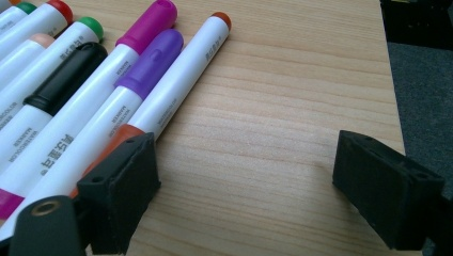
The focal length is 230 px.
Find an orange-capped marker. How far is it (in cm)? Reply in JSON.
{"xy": [176, 80], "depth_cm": 11.0}
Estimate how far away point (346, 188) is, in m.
0.08
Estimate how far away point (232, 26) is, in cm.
15.2
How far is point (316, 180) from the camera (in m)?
0.10
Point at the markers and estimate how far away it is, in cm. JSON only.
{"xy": [80, 96], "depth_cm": 10.2}
